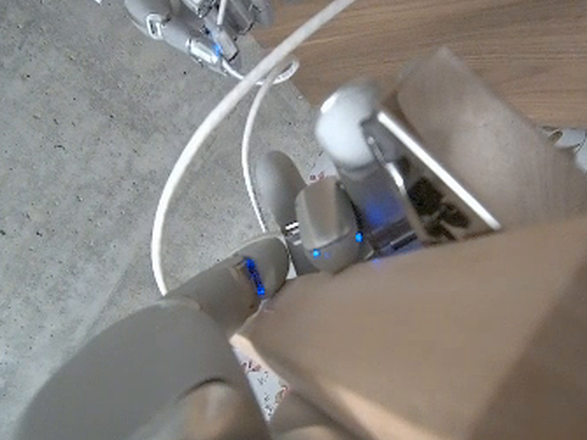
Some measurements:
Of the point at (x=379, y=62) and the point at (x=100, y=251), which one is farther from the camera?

the point at (x=100, y=251)

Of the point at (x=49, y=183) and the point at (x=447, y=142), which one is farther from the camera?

the point at (x=49, y=183)

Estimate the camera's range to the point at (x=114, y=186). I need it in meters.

0.810 m

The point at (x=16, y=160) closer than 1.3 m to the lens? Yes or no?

yes

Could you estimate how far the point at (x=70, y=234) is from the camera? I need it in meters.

0.792 m

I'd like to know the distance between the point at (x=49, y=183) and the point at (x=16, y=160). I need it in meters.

0.061 m

